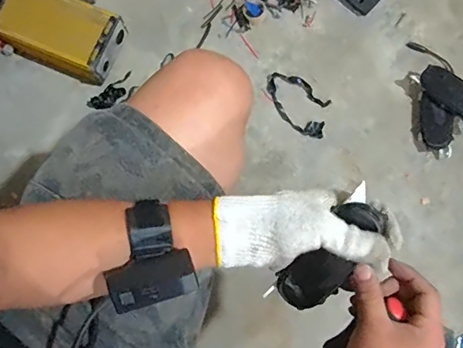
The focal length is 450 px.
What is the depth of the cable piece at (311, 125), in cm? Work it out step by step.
Edge pixels: (266, 80), (324, 123)
Physical span ≈ 13.6 cm
Apparent span = √((324 - 266)² + (123 - 80)²) = 72 px
Distance = focal length × physical span / apparent span = 450 × 13.6 / 72 = 85.0 cm
